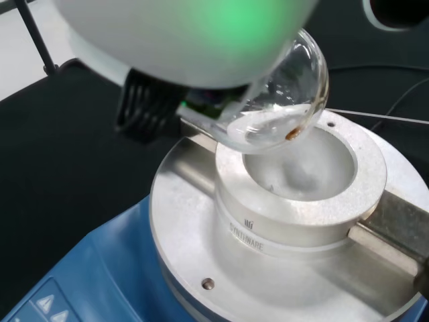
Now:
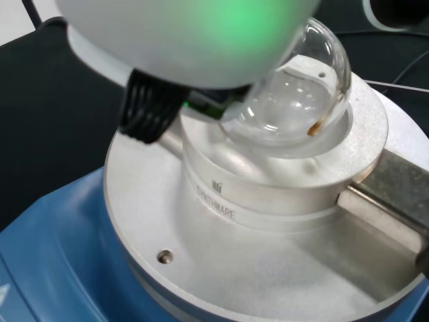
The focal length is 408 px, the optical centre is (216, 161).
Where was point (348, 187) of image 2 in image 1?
[357, 223]
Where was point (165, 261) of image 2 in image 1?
[207, 288]
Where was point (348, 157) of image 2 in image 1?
[355, 199]
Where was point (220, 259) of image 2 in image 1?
[253, 284]
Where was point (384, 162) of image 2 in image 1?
[385, 201]
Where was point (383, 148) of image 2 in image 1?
[384, 190]
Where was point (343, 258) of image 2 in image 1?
[354, 281]
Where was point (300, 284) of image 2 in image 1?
[321, 304]
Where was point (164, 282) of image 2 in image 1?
[209, 305]
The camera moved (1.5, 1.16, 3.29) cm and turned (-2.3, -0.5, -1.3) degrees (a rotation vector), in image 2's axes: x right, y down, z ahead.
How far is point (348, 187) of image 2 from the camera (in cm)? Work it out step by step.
Match in image 1: (357, 223)
Lens distortion: small
Corrected for the turn = (357, 223) rotated by (2.3, 0.5, 1.3) degrees = (359, 210)
Parallax in y = 210 − 187 = 23 px
Pixels from centre = 210 − 161 = 49 px
Depth = (focal length × move down − pixels from centre × move ahead) / parallax = (408 × 1.16 − 49 × 3.29) / 23 = (473.28 − 161.21) / 23 = 312.07 / 23 = 13.6 cm
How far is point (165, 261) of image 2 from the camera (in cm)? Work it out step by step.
Match in image 1: (207, 288)
Lens distortion: small
Corrected for the turn = (207, 288) rotated by (2.3, 0.5, 1.3) degrees = (208, 270)
Parallax in x = 208 − 165 = 43 px
Pixels from centre = 208 − 216 = -8 px
Depth = (focal length × move right − pixels from centre × move ahead) / parallax = (408 × 1.5 − (-8) × 3.29) / 43 = (612 − (-26.32)) / 43 = 638.32 / 43 = 14.8 cm
